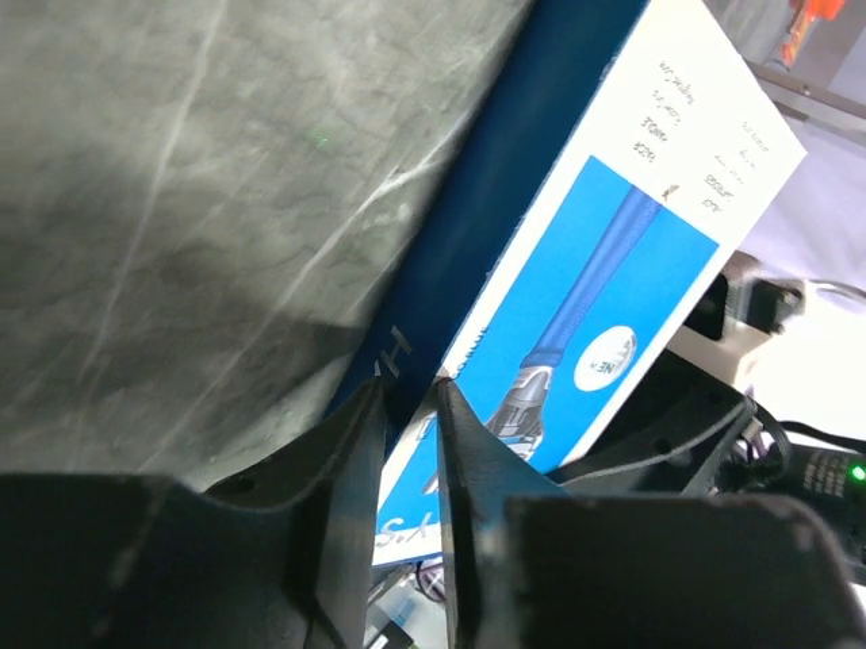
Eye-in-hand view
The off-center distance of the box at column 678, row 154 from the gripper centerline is 7.6 cm to the right.
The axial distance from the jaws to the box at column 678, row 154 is 5.4 cm.
